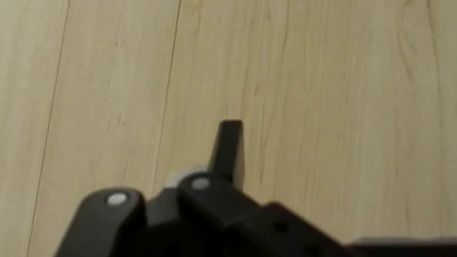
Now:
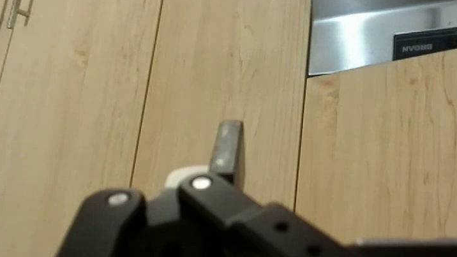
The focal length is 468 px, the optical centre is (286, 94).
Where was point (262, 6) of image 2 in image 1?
out of view
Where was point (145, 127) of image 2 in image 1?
[63, 49]
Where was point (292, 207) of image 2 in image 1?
[158, 129]
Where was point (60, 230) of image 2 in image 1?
[6, 155]
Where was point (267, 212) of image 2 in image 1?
on the gripper
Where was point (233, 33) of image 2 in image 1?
out of view
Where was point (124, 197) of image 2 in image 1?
on the gripper
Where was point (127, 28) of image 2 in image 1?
out of view
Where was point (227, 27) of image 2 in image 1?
out of view
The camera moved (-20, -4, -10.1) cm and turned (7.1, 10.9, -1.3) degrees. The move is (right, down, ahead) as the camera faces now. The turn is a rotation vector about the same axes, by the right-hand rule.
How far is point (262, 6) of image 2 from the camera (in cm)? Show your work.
Same point in image 1: out of view, so can't triangulate
Depth by eye ≈ 58.8 cm
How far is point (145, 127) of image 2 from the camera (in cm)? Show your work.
Same point in image 1: (63, 49)
Lens distortion: small
With the camera's turn undone = (63, 49) rotated by (-7.1, -10.9, 1.3) degrees = (-57, 99)
Disparity in x = -57 - 145 = -202 px
Pixels from centre = -57 - 286 = -343 px
Depth = (focal length × move right - pixels from centre × move ahead) / disparity = (468 × (-20) - (-343) × (-10.1)) / (-202) = (-9360 - 3464.3) / (-202) = -12824.3 / (-202) = 63.5 cm
